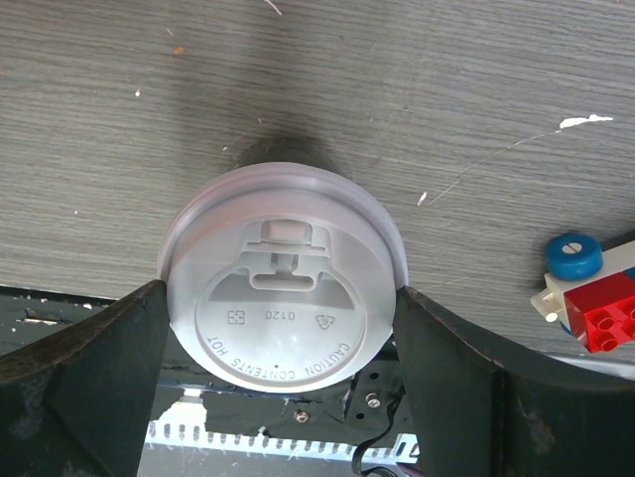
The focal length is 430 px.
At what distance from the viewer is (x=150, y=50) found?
7.78 inches

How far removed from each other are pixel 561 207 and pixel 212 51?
20.8 centimetres

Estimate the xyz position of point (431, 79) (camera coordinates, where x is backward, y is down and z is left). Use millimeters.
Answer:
(-215, -78, -55)

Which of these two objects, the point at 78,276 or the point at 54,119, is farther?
the point at 78,276

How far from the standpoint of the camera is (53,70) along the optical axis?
0.197 metres

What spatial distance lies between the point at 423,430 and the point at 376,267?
48 mm

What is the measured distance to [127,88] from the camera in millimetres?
205

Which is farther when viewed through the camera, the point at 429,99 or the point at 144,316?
the point at 429,99

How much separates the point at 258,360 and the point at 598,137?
0.701 feet

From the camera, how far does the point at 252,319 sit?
14.2cm

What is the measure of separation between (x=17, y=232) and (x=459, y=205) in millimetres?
254

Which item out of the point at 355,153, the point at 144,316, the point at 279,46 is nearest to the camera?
the point at 144,316

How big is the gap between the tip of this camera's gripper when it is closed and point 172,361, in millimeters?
176

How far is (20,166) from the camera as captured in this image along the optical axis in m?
0.217

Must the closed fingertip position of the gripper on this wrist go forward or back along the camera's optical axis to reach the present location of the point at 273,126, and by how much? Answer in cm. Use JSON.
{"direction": "forward", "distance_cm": 7.1}

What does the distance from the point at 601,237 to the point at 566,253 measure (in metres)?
0.034

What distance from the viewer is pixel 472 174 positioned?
24.0cm

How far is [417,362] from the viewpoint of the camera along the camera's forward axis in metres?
0.124

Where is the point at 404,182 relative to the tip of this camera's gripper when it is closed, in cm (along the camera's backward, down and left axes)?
(-9.0, -5.1, -6.0)

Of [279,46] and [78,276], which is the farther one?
[78,276]

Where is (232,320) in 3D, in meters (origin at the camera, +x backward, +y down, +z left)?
(-0.142, 0.027, 0.029)

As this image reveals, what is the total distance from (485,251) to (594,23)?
12.5cm

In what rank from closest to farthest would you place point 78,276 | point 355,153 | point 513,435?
point 513,435
point 355,153
point 78,276

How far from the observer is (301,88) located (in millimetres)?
212

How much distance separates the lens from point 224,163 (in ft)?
0.741

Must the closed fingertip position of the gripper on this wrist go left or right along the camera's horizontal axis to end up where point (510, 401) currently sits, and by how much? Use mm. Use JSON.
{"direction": "right", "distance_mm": 45}

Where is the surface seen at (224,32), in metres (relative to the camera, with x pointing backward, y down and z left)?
(-0.197, -0.096, 0.043)
